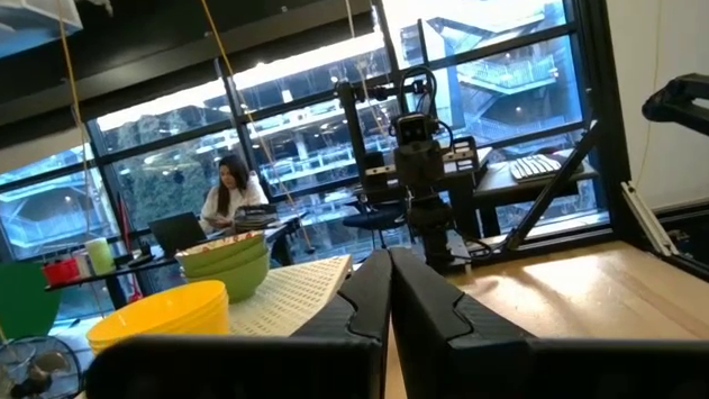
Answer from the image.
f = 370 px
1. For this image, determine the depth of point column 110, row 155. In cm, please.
342.5 centimeters
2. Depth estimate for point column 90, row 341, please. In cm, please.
29.7 centimeters
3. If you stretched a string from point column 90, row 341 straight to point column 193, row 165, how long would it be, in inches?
132.9 inches
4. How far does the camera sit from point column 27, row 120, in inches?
127.8 inches
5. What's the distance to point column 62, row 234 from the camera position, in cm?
350.5 centimeters
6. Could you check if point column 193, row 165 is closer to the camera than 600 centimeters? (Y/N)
Y
